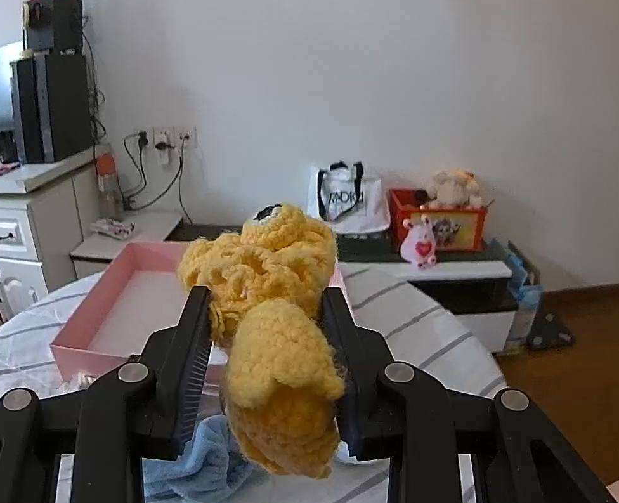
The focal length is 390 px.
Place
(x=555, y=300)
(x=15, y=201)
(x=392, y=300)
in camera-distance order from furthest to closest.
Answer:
1. (x=555, y=300)
2. (x=15, y=201)
3. (x=392, y=300)

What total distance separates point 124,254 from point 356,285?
1.090 feet

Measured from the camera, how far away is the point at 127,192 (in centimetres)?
153.8

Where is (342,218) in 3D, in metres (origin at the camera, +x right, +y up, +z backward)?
(0.122, 0.119, -1.431)

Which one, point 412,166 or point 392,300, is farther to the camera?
point 412,166

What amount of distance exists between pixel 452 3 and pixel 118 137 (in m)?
1.473

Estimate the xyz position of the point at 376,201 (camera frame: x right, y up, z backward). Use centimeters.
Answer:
(24.7, 17.9, -141.6)

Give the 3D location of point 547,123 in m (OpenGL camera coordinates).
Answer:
(1.063, 0.514, -1.425)

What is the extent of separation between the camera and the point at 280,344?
0.090 metres

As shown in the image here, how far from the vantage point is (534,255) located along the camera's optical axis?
66.87 inches

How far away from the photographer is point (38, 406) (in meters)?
0.063

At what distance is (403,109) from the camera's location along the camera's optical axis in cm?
141.3

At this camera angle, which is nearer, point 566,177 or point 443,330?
point 443,330

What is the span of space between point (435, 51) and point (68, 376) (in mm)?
1516

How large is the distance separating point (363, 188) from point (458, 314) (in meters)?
0.573

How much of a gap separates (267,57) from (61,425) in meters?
1.471

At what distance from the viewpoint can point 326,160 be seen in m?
1.498

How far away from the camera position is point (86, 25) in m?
1.226

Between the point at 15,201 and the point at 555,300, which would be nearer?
the point at 15,201

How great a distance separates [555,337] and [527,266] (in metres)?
0.418

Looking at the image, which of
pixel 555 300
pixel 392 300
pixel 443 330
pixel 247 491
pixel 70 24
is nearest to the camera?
pixel 247 491

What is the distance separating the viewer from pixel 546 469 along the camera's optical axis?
59 mm

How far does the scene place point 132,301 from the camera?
18.76 inches
